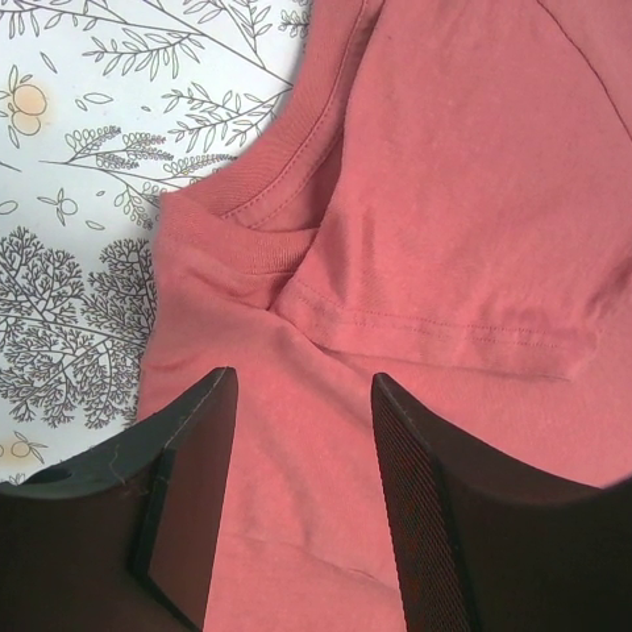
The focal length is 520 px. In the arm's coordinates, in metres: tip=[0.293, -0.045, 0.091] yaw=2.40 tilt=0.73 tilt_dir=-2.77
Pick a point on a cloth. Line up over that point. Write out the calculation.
Cloth: at (477, 177)
Going straight down, the gripper lands at: (243, 330)
Gap right in the image ≈ 0.110 m
Gap up in the image ≈ 0.061 m
Image right, in the arm's axes = (cos(yaw), sin(yaw)) = (cos(2.40), sin(2.40)) = (-0.737, 0.675)
Image up, in the arm's axes = (-sin(yaw), cos(yaw)) = (-0.675, -0.737)
Move = gap right · image right + gap up · image up = 0.110 · (-0.737, 0.675) + 0.061 · (-0.675, -0.737) = (-0.122, 0.029) m
Target = tip + move = (0.293, -0.045) + (-0.122, 0.029) = (0.171, -0.016) m
Distance to move = √((-0.122)² + 0.029²) = 0.125 m
Lined up already (within 0.02 m)? 0.125 ≥ 0.02, so no
